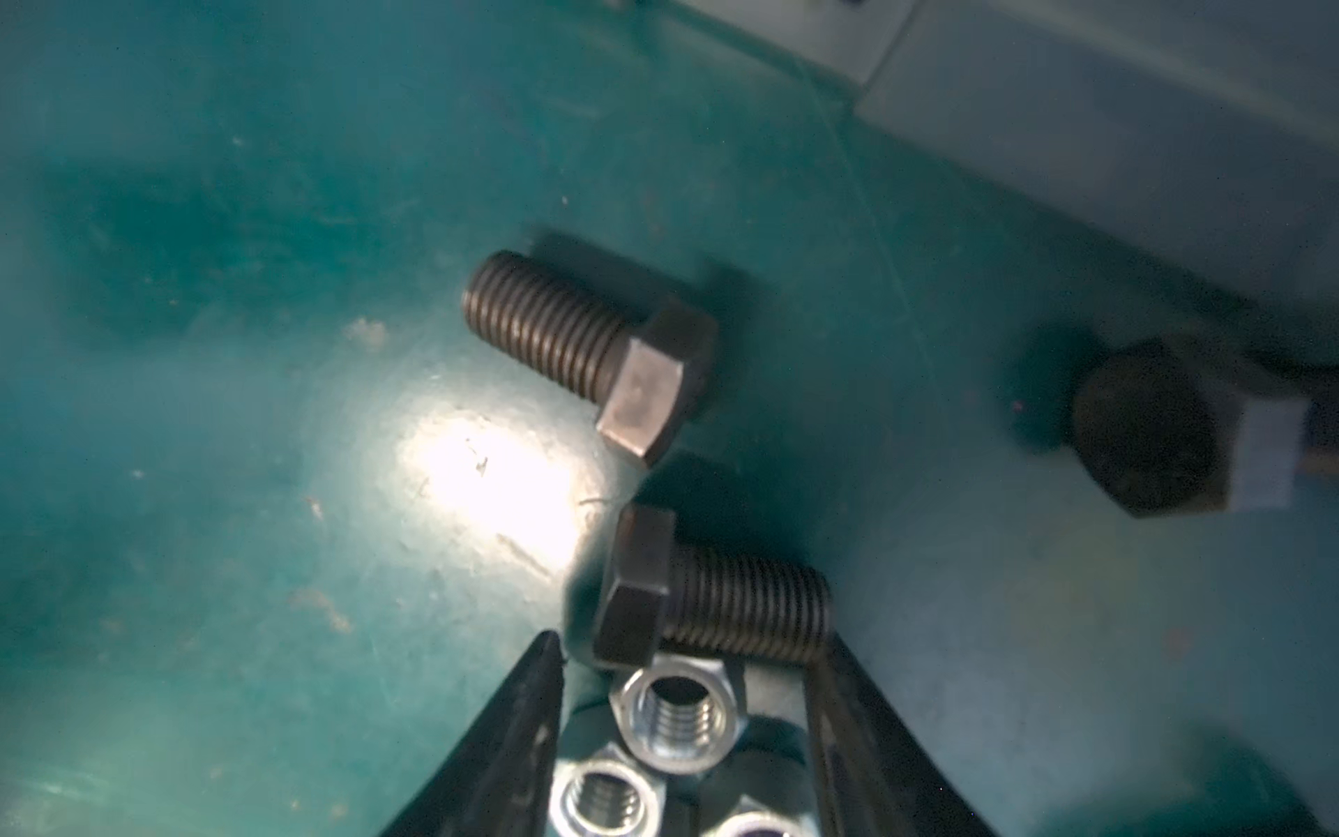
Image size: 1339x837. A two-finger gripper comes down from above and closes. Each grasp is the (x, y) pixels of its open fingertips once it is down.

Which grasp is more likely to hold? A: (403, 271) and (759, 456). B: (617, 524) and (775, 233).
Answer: A

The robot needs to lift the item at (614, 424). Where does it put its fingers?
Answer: [[541, 488], [655, 176]]

